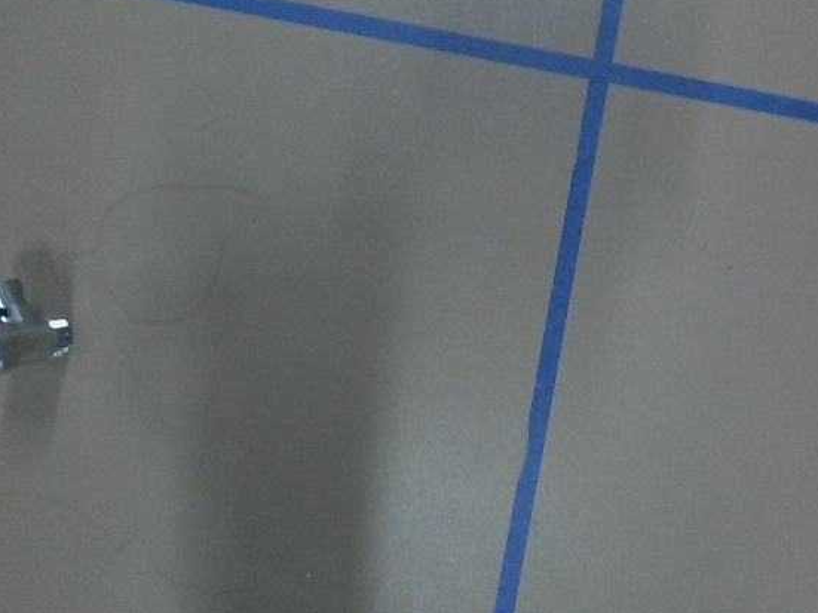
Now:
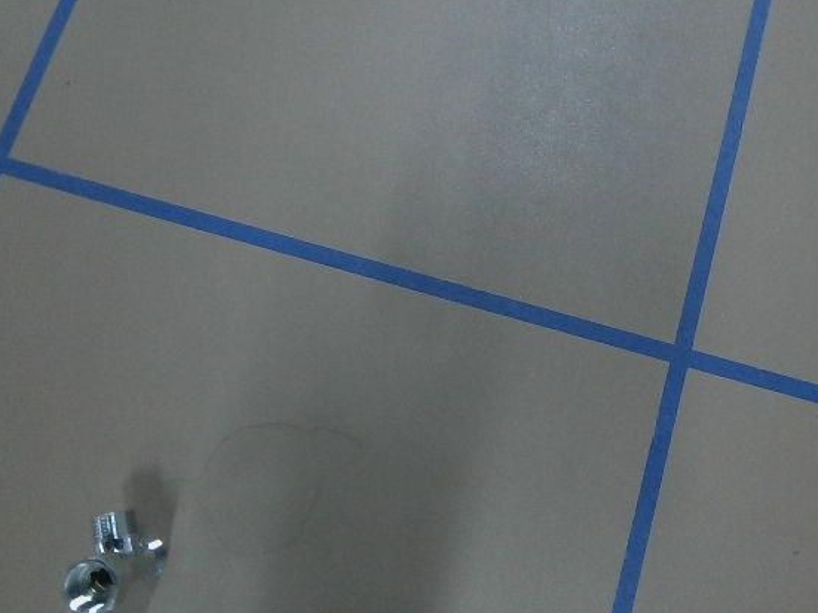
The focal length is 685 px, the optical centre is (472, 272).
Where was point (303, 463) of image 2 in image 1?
[202, 224]
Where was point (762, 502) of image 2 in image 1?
[691, 217]
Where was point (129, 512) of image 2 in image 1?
[14, 282]
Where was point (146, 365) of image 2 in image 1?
[11, 137]
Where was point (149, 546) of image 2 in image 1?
[49, 324]
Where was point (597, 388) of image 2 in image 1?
[511, 114]
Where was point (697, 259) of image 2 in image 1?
out of view
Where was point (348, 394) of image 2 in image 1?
[240, 146]
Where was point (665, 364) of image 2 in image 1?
[584, 81]
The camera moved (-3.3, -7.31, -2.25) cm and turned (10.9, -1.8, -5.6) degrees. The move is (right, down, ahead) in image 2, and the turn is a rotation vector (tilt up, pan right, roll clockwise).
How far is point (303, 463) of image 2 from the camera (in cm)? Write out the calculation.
Match in image 1: (202, 224)
Lens distortion: small
With the camera's turn undone = (202, 224) rotated by (-10.9, 1.8, 5.6) degrees = (226, 329)
Parallax in y = 329 - 463 = -134 px
Pixels from centre = 329 - 272 = 57 px
Depth = (focal length * move down - pixels from centre * move ahead) / parallax = (685 * (-7.31) - 57 * (-2.25)) / (-134) = (-5007.35 - (-128.25)) / (-134) = -4879.1 / (-134) = 36.4 cm
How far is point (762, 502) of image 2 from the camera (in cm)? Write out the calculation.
Match in image 1: (691, 217)
Lens distortion: small
With the camera's turn undone = (691, 217) rotated by (-10.9, 1.8, 5.6) degrees = (714, 371)
Parallax in y = 371 - 502 = -131 px
Pixels from centre = 371 - 272 = 99 px
Depth = (focal length * move down - pixels from centre * move ahead) / parallax = (685 * (-7.31) - 99 * (-2.25)) / (-131) = (-5007.35 - (-222.75)) / (-131) = -4784.6 / (-131) = 36.5 cm
